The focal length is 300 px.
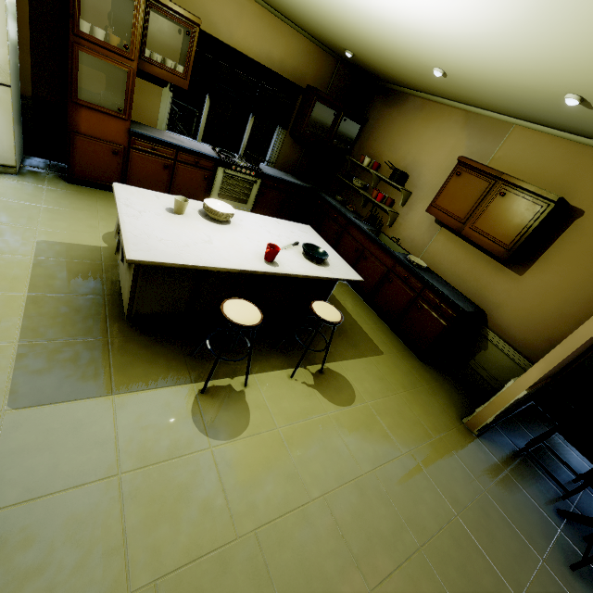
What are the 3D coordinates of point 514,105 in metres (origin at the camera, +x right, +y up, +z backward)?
(2.29, 2.01, -3.12)

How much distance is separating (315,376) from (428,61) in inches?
137

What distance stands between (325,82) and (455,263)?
372cm

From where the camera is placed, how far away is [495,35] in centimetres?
206

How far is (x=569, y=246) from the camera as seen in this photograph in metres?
3.10

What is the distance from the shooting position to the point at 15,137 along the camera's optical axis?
3281 millimetres

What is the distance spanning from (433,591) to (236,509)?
1255 mm

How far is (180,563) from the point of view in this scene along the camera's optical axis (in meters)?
1.39

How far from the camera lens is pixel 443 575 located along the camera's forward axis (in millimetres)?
1825

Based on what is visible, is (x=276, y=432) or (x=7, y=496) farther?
(x=276, y=432)

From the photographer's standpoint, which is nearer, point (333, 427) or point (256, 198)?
point (333, 427)

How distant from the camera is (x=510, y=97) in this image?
297 centimetres

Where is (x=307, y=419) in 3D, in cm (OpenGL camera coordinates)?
(8, -97, -234)

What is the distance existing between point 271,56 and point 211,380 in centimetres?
476

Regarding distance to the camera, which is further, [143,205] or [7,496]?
[143,205]

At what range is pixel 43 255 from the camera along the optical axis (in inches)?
102

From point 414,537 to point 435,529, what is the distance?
0.70ft

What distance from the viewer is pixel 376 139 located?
5.13 meters

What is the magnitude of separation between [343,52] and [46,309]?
5.10 m

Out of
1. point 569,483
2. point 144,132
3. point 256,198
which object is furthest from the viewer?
point 256,198

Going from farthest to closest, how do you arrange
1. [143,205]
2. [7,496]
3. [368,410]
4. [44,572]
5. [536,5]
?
1. [368,410]
2. [143,205]
3. [536,5]
4. [7,496]
5. [44,572]

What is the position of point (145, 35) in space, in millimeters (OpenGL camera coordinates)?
(-1703, 2950, -3354)

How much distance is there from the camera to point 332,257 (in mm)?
3145
